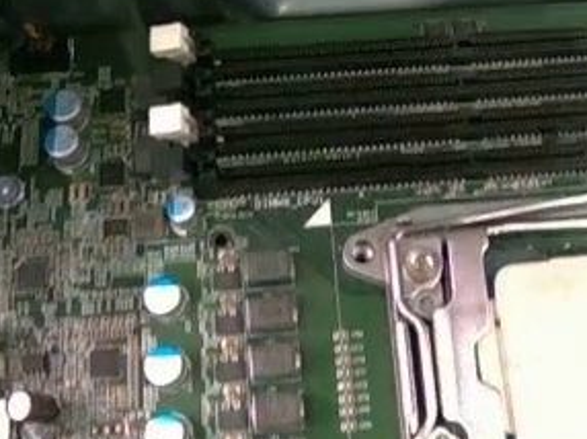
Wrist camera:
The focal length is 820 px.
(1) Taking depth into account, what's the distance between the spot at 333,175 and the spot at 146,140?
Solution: 4.4cm
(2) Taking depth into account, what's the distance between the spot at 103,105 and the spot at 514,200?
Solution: 10.2cm
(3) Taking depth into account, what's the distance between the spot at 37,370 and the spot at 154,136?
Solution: 5.7cm
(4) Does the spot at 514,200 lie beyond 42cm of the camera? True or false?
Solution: false
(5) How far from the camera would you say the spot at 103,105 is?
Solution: 20.2cm
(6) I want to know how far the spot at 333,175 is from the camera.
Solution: 19.4cm
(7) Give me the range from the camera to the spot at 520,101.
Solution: 19.7cm
